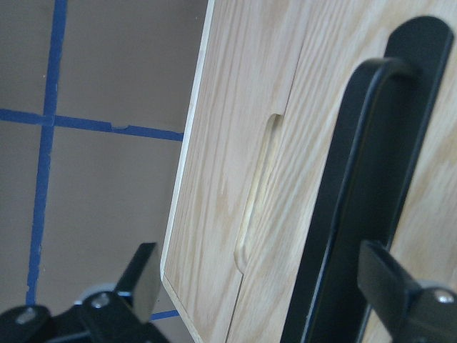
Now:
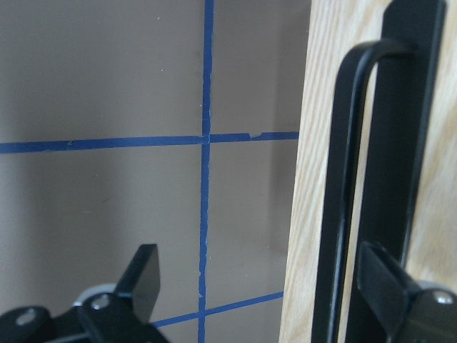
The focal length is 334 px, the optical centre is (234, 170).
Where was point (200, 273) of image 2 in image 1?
[28, 287]
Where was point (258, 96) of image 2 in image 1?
[126, 80]
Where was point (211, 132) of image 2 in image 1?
[56, 112]
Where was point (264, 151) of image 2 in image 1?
[130, 147]
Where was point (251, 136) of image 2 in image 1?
[114, 127]
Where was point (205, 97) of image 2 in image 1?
[51, 67]
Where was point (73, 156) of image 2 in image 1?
out of view
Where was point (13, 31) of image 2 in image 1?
out of view
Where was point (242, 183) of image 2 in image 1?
[97, 182]
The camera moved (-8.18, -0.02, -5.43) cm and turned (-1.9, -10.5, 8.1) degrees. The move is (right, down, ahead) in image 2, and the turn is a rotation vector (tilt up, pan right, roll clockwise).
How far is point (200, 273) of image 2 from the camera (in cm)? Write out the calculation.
In image 1: (28, 287)
Lens distortion: small
With the camera's turn undone = (28, 287) rotated by (1.9, 10.5, -8.1) degrees = (122, 287)
Parallax in x = 122 - 200 = -78 px
Pixels from centre = 122 - 234 = -112 px
Depth = (focal length * move right - pixels from centre * move ahead) / parallax = (334 * (-8.18) - (-112) * (-5.43)) / (-78) = (-2732.12 - 608.16) / (-78) = -3340.28 / (-78) = 42.8 cm
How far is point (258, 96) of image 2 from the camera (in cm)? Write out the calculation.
In image 1: (126, 80)
Lens distortion: small
With the camera's turn undone = (126, 80) rotated by (1.9, 10.5, -8.1) degrees = (178, 84)
Parallax in x = 178 - 258 = -80 px
Pixels from centre = 178 - 234 = -56 px
Depth = (focal length * move right - pixels from centre * move ahead) / parallax = (334 * (-8.18) - (-56) * (-5.43)) / (-80) = (-2732.12 - 304.08) / (-80) = -3036.2 / (-80) = 38.0 cm
